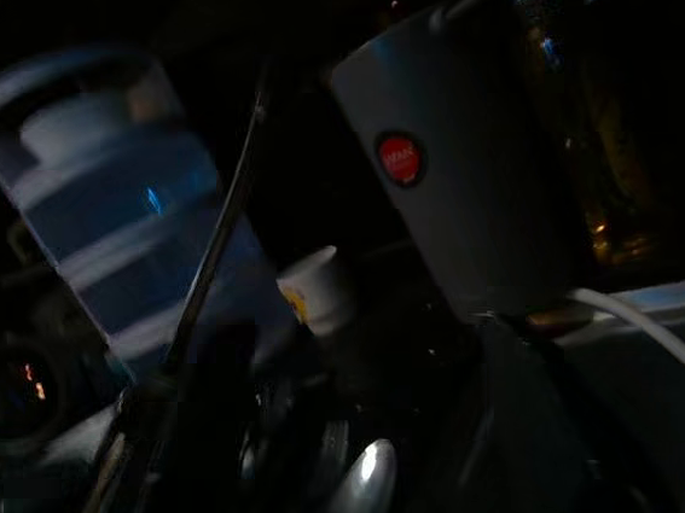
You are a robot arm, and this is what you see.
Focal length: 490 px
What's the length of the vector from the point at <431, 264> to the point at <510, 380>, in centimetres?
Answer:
~31.7 centimetres
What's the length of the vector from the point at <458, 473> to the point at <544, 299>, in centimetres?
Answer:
~15.0 centimetres
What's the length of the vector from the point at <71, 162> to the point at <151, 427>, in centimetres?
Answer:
~54.5 centimetres
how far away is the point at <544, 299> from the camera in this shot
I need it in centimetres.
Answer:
Roughly 36.9 centimetres from the viewpoint.
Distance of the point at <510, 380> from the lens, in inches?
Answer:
Roughly 3.6 inches.
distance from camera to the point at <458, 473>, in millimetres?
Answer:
It's about 292 millimetres away.
